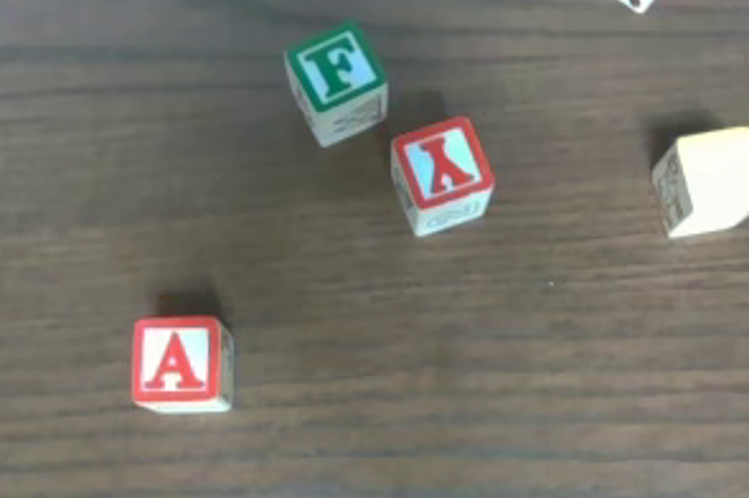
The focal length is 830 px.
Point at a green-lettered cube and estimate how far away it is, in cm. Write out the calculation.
Pixel: (336, 69)
Edges: (316, 36), (362, 130)
Apparent size = √((362 - 316)² + (130 - 36)²) = 105 px
Actual size ≈ 4.0 cm
Depth = focal length · actual size / apparent size = 830 · 4.0 / 105 = 31.6 cm
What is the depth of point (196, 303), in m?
0.33
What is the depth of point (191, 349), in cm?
28.9
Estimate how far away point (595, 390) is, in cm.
32.0
